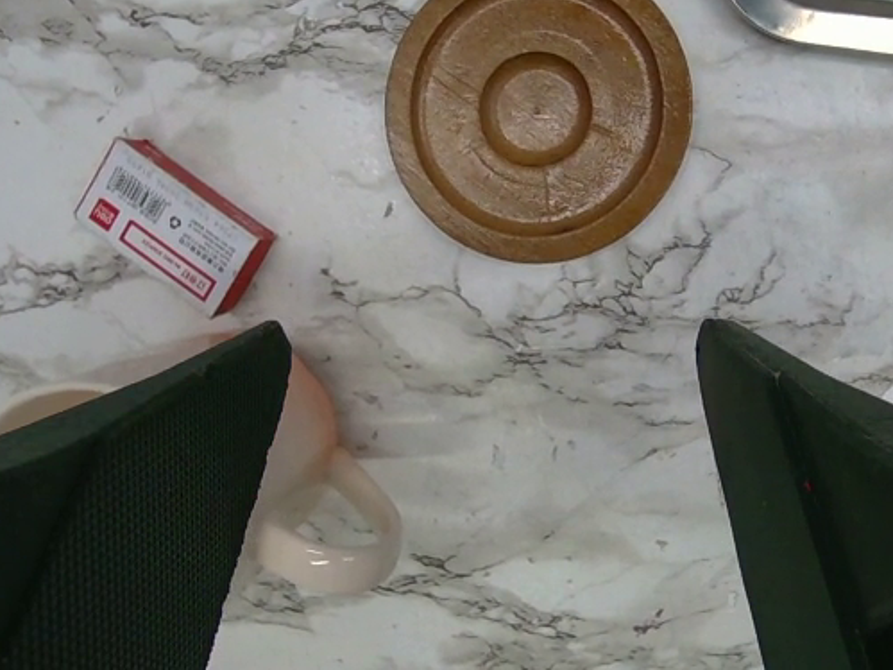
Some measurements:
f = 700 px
<question>Which gripper side, right or left, should face away from the cup for a sideways push, as the camera sees it?
[A] right
[B] left</question>
<answer>A</answer>
<question>Were the photo reflected across its horizontal midline, where would the cup end up, right or left?
[A] right
[B] left</question>
<answer>B</answer>
